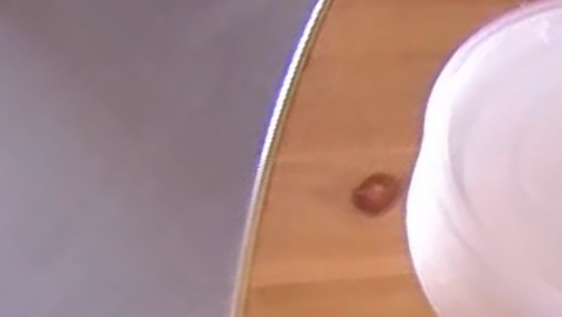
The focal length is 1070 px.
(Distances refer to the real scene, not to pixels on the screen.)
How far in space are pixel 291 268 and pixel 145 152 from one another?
111.2 centimetres

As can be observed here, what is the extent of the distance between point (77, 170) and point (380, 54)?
3.481 ft

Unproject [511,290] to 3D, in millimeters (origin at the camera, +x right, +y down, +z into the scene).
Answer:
(82, 47, 376)

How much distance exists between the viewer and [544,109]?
0.429 metres

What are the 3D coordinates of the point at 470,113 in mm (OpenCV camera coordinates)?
(76, -18, 425)

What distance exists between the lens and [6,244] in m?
1.440

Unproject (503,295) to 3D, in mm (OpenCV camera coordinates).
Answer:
(80, 49, 380)

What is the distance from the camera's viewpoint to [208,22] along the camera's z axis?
5.777ft

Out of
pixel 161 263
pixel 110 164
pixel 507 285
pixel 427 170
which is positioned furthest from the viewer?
pixel 110 164

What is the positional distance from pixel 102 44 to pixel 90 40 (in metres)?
0.022

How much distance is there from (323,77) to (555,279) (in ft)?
0.614

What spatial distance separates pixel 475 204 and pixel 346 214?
0.091 metres

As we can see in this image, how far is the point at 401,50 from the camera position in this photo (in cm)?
53.9

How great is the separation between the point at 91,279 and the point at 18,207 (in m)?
0.185

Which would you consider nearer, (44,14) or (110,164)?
(110,164)

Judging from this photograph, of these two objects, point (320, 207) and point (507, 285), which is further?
point (320, 207)

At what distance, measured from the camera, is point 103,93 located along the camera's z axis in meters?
1.643

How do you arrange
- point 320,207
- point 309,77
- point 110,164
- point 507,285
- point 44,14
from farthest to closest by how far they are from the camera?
point 44,14 > point 110,164 > point 309,77 > point 320,207 > point 507,285

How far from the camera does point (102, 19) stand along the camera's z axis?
1752 mm

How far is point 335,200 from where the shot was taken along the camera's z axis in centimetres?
47.6

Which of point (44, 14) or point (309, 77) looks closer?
point (309, 77)

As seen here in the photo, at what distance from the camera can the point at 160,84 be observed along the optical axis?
1.658 meters

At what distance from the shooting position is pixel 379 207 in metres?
0.473
